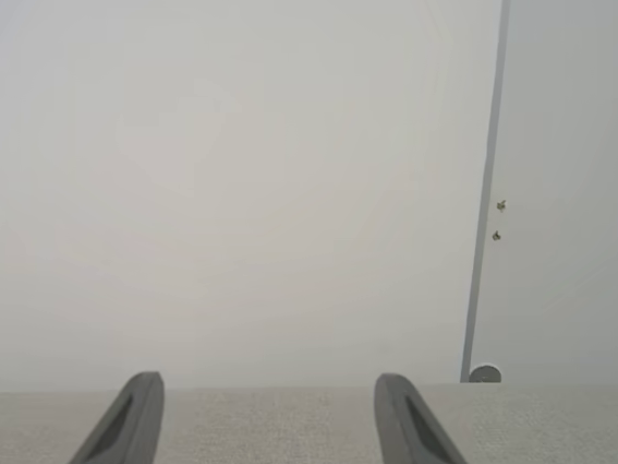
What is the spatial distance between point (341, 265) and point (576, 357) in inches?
14.21

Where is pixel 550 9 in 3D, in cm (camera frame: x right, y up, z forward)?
(25.5, 23.4, 62.6)

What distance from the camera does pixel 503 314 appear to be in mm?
721

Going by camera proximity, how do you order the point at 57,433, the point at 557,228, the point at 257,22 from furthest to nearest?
the point at 557,228 → the point at 257,22 → the point at 57,433

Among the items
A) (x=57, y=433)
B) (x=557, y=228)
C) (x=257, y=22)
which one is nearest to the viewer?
(x=57, y=433)

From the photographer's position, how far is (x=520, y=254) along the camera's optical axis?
2.301 feet

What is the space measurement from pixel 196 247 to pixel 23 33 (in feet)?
0.908

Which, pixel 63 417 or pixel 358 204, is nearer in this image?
pixel 63 417

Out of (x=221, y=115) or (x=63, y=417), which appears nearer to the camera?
(x=63, y=417)

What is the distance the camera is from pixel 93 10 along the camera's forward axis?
545 mm

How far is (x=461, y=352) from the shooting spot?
0.660 m

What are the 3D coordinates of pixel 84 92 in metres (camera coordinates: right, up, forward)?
(-0.232, 0.144, 0.562)

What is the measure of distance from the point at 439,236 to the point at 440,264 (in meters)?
0.033

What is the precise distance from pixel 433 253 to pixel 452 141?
123mm

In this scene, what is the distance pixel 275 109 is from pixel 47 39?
0.239 meters

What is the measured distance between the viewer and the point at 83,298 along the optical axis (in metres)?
0.611

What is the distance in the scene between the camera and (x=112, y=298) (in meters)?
0.613

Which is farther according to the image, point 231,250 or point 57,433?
point 231,250

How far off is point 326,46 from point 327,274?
24.0 cm

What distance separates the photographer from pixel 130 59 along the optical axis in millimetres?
559

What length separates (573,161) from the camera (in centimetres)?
67.3

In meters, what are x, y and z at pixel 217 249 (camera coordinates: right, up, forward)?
(-0.104, -0.020, 0.611)

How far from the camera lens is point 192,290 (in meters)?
0.619
